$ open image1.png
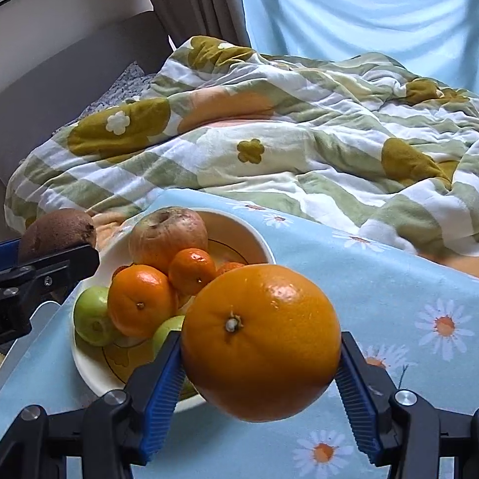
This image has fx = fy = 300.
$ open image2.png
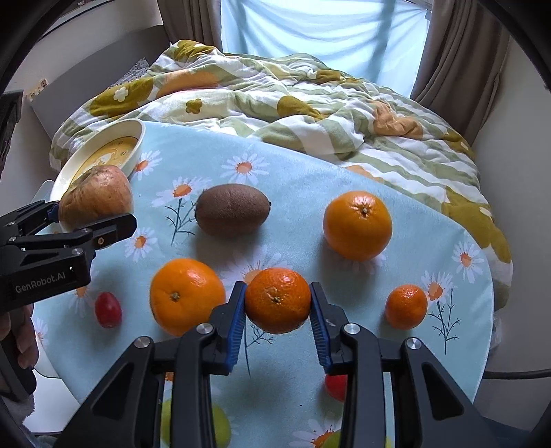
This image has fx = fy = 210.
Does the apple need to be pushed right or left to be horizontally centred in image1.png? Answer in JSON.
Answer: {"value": "right"}
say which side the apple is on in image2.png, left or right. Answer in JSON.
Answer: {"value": "left"}
